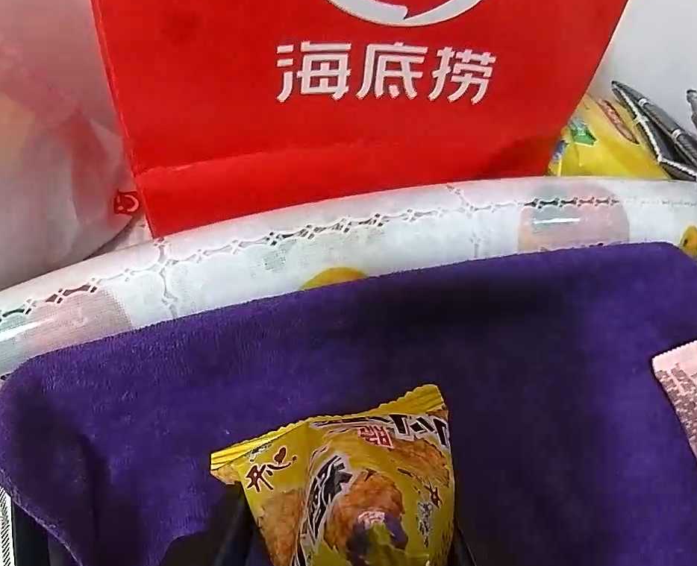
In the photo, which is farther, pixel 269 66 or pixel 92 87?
pixel 92 87

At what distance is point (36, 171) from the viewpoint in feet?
0.546

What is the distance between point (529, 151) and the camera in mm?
233

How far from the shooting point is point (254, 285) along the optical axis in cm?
16.2

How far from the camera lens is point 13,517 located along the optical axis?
100 millimetres

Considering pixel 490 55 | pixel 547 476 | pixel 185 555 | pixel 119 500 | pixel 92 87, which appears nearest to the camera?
pixel 185 555

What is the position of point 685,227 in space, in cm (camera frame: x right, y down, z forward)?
(21.7, -4.9, 24.1)

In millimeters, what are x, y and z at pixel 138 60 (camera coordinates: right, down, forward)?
(-77, -89, 147)

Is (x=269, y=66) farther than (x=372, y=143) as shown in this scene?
No

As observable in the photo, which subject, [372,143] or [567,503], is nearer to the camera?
[567,503]

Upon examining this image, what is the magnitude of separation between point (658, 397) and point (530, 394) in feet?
0.255

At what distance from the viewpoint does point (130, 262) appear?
0.155 meters

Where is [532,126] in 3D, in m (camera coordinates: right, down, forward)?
(0.095, -0.086, 0.220)

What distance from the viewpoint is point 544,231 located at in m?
0.199

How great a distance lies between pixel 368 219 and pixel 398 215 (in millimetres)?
13

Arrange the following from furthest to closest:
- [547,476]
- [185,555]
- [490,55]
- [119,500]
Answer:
[490,55], [547,476], [119,500], [185,555]

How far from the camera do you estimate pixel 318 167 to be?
211mm

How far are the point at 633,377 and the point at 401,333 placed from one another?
122 millimetres

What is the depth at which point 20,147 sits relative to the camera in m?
0.155

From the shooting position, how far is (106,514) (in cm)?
12.7

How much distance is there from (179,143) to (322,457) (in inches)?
5.93

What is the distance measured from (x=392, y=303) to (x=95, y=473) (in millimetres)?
128
